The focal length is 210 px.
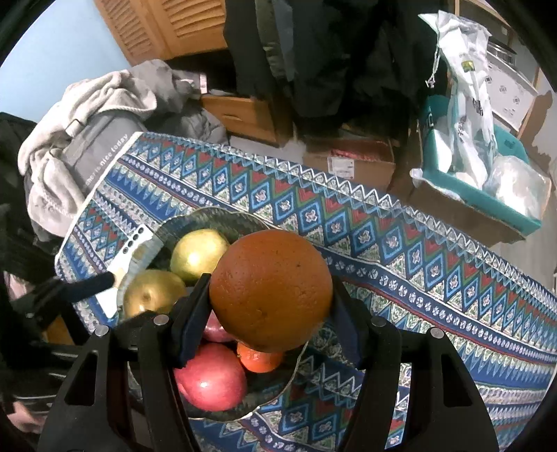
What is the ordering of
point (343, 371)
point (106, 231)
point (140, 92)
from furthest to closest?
point (140, 92) → point (106, 231) → point (343, 371)

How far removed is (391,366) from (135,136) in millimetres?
577

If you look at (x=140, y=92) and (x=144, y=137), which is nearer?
(x=144, y=137)

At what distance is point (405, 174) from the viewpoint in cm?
42.0

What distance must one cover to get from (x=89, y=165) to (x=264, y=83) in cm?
47.1

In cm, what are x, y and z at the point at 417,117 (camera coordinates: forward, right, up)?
(35.3, 33.2, 24.1)

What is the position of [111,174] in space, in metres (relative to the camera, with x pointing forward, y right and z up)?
(0.365, -0.341, 0.109)

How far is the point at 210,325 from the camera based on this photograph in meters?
0.18

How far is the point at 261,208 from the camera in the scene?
28.2cm

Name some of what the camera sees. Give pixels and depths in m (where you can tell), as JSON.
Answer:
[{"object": "patterned cloth", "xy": [400, 250], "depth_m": 0.196}, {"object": "large orange", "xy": [272, 289], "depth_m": 0.089}, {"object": "bag", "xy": [87, 132]}]

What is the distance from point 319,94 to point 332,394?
1.549 ft

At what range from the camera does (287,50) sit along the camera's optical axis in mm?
320

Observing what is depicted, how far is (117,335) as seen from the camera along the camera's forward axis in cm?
6.3

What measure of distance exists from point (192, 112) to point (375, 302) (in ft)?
2.79

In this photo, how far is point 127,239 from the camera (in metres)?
0.32

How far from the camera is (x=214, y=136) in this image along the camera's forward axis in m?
0.80

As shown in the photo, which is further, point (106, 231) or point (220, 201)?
point (106, 231)

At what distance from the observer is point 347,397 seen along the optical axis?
0.494ft
